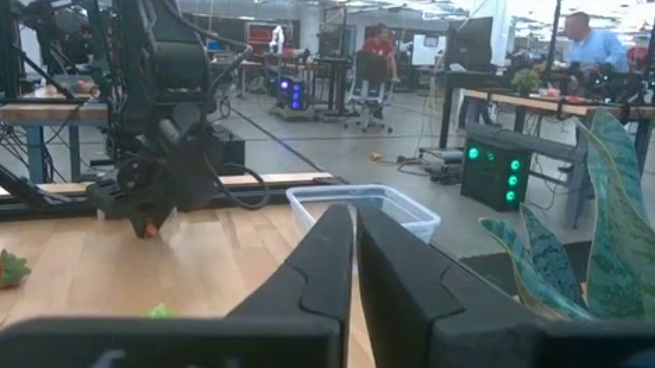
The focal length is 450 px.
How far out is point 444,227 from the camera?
2.69 m

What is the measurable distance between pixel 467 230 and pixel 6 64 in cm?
254.8

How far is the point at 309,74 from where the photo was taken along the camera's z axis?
5.13 metres

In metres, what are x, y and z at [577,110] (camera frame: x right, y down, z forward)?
(1.430, -0.422, 2.616)

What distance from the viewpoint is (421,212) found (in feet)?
2.00

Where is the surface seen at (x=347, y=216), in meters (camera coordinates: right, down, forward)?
(0.004, 0.007, 0.096)

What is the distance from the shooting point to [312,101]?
5.12 m

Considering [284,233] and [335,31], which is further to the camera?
[335,31]

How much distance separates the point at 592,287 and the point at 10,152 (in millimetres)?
2387

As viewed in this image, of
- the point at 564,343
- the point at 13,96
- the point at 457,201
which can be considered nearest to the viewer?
the point at 564,343

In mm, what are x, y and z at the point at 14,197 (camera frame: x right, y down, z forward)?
(-509, 22, 717)

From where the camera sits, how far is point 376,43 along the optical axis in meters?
4.92

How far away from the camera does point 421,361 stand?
6.3 centimetres

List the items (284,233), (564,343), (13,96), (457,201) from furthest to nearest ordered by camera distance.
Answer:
(457,201), (13,96), (284,233), (564,343)

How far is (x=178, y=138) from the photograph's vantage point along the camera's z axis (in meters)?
0.52

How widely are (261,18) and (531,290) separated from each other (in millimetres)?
5260

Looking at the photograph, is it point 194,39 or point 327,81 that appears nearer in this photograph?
point 194,39

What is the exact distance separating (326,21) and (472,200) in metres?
2.85

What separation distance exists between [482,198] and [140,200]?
9.095 ft

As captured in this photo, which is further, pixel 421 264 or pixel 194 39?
pixel 194 39

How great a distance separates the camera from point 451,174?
3517 mm

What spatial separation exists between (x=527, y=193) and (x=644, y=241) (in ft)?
10.55

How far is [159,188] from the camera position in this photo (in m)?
0.61
